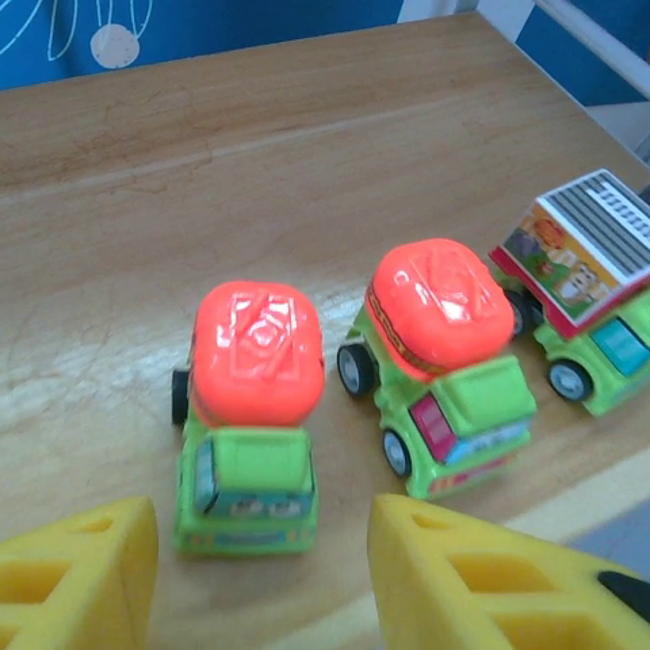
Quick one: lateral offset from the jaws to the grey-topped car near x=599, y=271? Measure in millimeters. right: 75
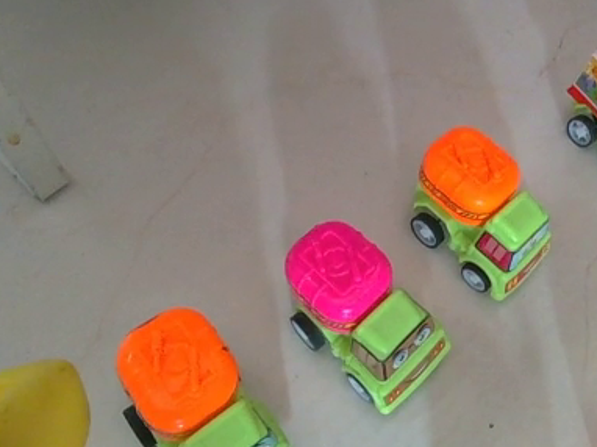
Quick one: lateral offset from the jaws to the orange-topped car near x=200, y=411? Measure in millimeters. left: 45
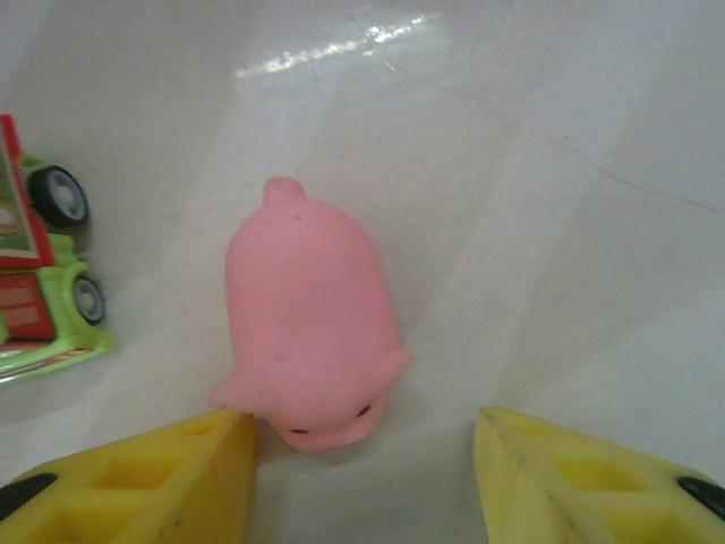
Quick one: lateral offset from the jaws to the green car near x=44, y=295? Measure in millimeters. left: 60
